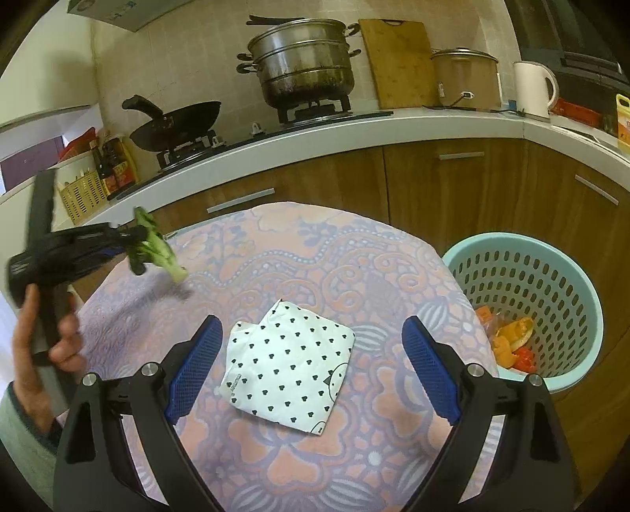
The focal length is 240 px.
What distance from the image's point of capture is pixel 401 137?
1.346ft

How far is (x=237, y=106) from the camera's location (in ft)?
2.630

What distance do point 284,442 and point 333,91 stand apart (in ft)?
2.347

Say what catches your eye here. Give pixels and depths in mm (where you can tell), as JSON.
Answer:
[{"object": "light-blue perforated trash basket", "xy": [551, 284]}, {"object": "white kettle", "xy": [534, 89]}, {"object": "wok", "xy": [177, 122], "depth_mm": 489}, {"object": "steamer pot", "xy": [303, 59], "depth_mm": 467}, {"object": "scrap", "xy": [158, 248], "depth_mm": 231}, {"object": "cutting board", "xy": [398, 63], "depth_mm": 722}]

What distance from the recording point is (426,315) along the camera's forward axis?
0.173 m

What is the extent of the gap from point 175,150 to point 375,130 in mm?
604

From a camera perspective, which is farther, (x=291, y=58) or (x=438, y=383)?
(x=291, y=58)

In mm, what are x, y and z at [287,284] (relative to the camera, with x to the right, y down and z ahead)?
(-27, 27, 236)

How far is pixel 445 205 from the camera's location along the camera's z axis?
1.697ft

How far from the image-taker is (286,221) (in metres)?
0.339

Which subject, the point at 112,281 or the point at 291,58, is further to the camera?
the point at 291,58

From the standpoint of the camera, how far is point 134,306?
256 millimetres

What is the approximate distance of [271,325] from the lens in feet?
0.521

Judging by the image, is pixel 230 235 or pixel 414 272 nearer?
pixel 414 272

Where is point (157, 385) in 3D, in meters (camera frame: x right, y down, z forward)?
(-0.053, 0.044, 0.061)

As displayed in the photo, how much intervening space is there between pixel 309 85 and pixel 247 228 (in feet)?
1.449

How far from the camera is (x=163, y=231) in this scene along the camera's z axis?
0.462 meters

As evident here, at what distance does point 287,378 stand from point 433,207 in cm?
52.1
